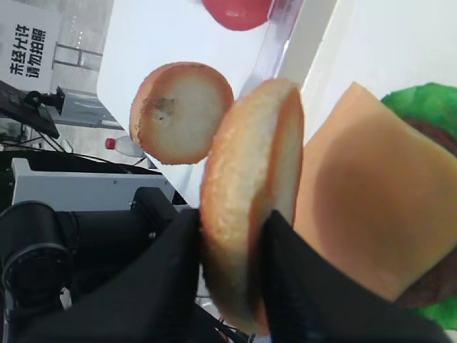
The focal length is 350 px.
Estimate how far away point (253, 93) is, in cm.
10.8
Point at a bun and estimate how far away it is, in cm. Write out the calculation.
Pixel: (181, 103)
Endpoints: (154, 157), (201, 64)
Size in pixels = sqrt((201 - 154)^2 + (157 - 64)^2) = 104 px
Physical size ≈ 8.8 cm
Distance from the camera = focal length * physical size / size in pixels = 350 * 8.8 / 104 = 29.6 cm
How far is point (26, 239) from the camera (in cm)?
34.7
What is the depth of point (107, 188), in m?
0.91
